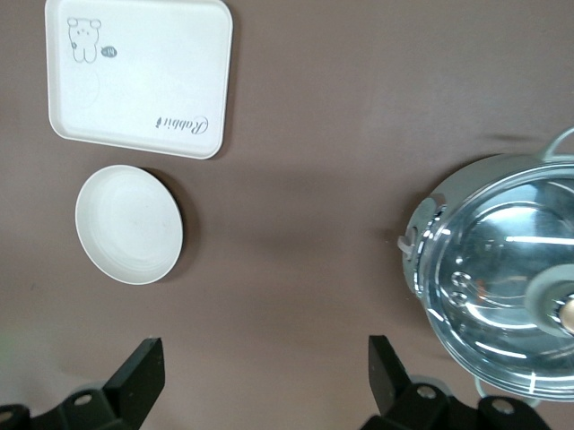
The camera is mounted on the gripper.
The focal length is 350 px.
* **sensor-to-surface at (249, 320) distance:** 0.567 m
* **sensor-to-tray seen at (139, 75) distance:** 0.524 m
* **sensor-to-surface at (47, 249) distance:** 0.637 m
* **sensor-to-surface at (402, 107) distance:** 0.451 m
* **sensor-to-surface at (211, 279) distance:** 0.569 m
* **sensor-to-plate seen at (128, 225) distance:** 0.581 m
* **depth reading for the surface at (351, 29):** 0.446 m
